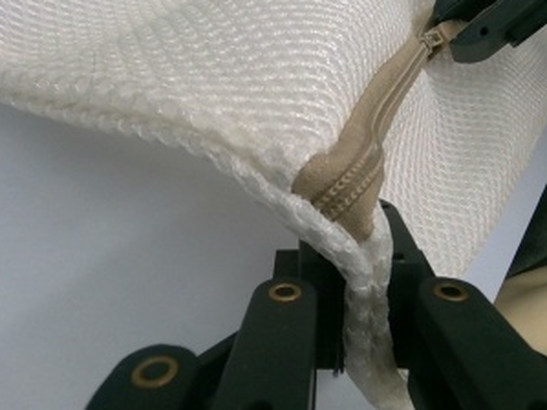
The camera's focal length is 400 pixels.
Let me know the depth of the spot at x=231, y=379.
5.1 centimetres
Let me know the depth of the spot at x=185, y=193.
12.4 centimetres
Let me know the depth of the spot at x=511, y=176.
15.8 centimetres
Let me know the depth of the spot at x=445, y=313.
6.1 centimetres
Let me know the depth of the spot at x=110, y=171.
11.9 centimetres
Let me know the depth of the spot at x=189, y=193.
12.4 centimetres
